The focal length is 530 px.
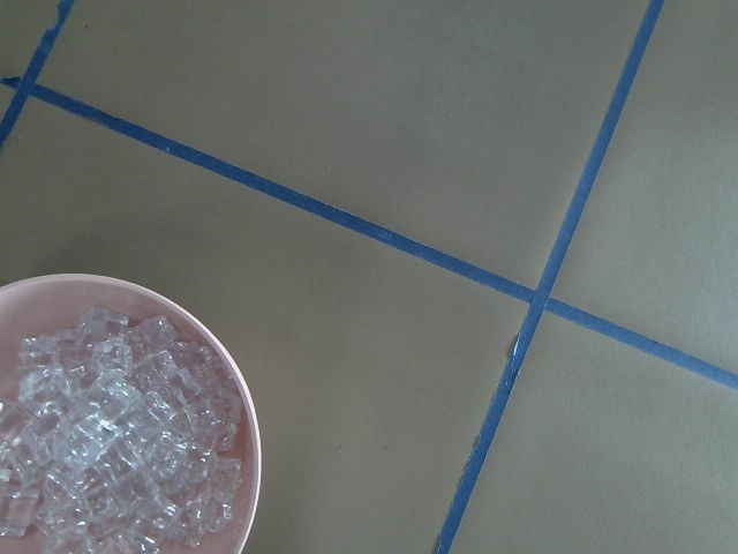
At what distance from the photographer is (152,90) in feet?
1.271

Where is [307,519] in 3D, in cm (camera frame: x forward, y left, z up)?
(36.9, 4.4, -16.9)

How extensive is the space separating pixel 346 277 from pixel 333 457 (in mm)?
126

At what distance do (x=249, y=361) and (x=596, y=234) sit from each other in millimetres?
266

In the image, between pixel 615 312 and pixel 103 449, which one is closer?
pixel 103 449

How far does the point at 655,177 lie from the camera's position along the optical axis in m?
0.394

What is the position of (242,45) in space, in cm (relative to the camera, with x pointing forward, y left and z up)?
(39.2, 9.4, 16.9)

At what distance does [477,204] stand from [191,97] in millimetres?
222

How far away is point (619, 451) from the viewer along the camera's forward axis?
37.9 centimetres

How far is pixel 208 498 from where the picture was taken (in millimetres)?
327

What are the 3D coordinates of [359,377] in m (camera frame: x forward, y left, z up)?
(0.377, 0.008, -0.073)

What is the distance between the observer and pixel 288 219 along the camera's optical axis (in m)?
0.384

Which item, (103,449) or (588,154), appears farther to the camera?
(588,154)

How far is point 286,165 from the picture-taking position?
0.386 m

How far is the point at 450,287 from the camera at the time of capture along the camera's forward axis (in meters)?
0.383

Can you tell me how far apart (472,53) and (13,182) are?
1.134ft

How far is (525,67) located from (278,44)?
0.184m

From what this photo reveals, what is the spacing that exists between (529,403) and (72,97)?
0.396 meters

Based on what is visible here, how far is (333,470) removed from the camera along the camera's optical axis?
0.372 metres

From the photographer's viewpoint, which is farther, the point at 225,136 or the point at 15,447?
the point at 225,136

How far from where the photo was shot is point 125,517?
0.326 metres
